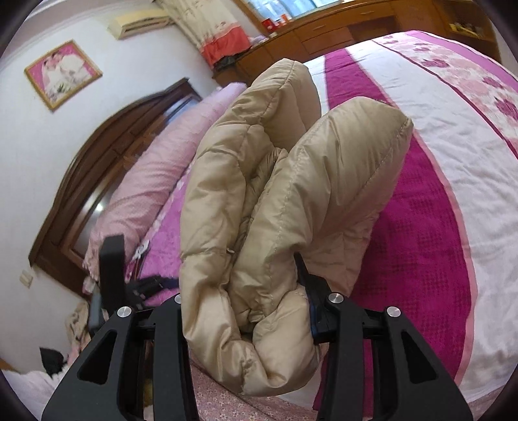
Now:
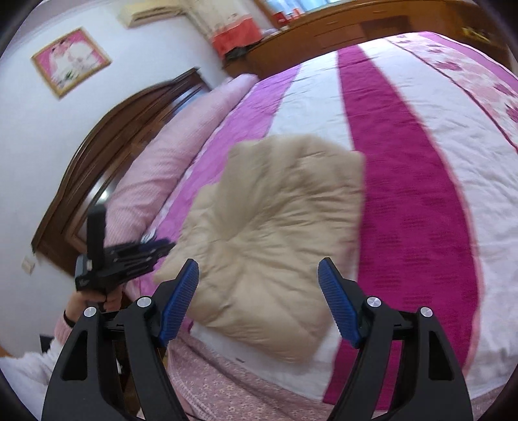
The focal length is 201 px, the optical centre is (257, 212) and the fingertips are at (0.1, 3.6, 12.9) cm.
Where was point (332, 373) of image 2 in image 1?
[321, 379]
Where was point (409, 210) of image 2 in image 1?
[395, 215]
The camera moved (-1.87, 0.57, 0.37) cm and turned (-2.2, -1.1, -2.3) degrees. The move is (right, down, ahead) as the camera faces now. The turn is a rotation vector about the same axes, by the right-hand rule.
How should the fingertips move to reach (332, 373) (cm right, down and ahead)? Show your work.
Same point in image 1: (321, 379)
Lens distortion: too large to triangulate
Depth: about 17.4 cm
Right of the camera: about 9.3 cm
Down from the camera: about 19.9 cm
From the fingertips = (right, down, depth) - fingertips = (9.3, 19.9, 17.4) - (0.1, 3.6, 12.9) = (9.2, 16.3, 4.5) cm
If I closed now, would that point be between the fingertips? no
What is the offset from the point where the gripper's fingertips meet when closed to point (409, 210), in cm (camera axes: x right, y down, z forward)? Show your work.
Same point in image 1: (395, 215)
Lens distortion: too large to triangulate
Depth: about 23.5 cm
Right of the camera: about 22.4 cm
Down from the camera: about -0.2 cm
From the fingertips = (right, down, depth) - fingertips = (22.4, -0.2, 23.5) - (0.1, 3.6, 12.9) = (22.3, -3.8, 10.6) cm
If I closed now, would that point be between the fingertips? no
